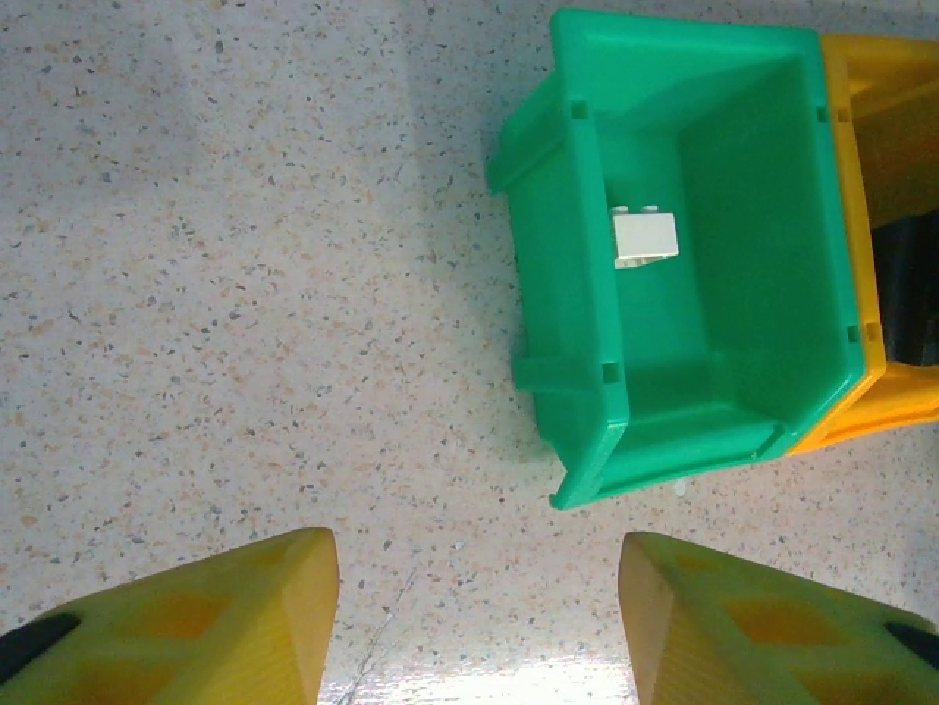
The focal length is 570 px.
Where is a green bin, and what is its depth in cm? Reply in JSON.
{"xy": [565, 294], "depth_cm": 22.1}
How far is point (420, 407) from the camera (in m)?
0.249
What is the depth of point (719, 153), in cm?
26.5
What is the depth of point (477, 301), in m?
0.260
